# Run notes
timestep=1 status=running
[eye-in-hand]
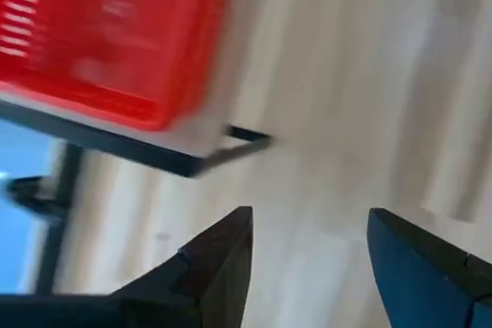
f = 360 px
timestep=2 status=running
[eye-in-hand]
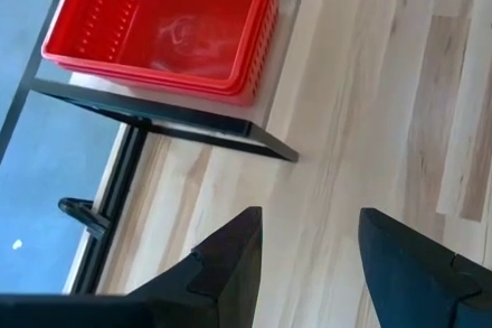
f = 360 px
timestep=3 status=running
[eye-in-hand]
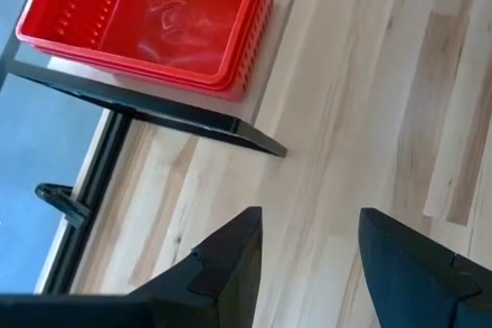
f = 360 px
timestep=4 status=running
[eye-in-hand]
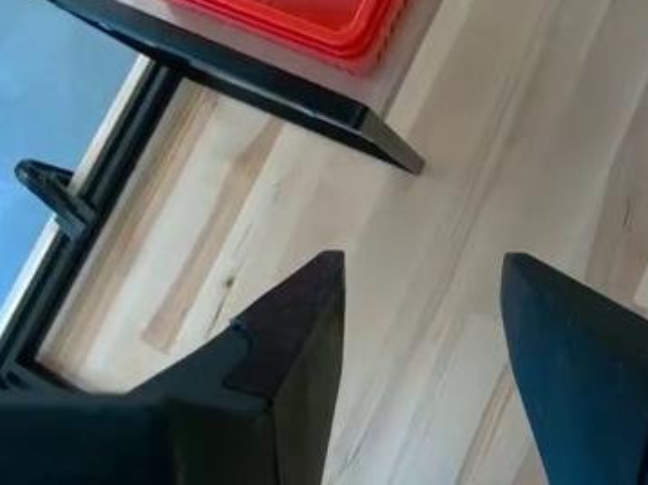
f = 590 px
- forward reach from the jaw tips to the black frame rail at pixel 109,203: 315 millimeters.
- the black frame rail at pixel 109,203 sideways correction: Left 218 millimeters.
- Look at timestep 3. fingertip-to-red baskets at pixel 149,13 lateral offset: Left 124 millimeters.
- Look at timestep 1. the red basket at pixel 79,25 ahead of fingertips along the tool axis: 157 millimeters.
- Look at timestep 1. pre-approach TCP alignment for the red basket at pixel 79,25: Left 146 millimeters / up 60 millimeters.
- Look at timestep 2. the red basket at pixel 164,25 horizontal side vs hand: Left.
